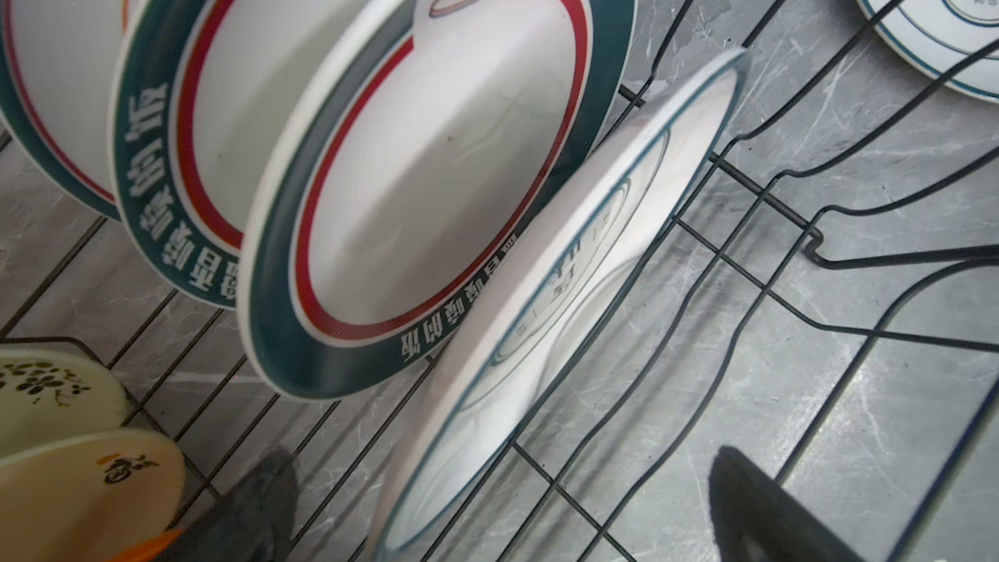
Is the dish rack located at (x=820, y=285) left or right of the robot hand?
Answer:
Pretty sure it's right.
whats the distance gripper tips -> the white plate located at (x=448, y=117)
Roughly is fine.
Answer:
Something like 9 cm.
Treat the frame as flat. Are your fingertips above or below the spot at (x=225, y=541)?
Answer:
In the frame, the fingertips are above the spot at (x=225, y=541).
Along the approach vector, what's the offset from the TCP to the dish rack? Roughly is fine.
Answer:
It's 13 cm.
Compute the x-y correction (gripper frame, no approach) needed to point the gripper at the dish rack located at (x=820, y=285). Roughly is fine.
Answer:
Shift 17 cm to the right and 4 cm down.
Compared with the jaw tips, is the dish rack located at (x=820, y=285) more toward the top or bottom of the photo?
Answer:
The dish rack located at (x=820, y=285) is closer to the top edge than the jaw tips.
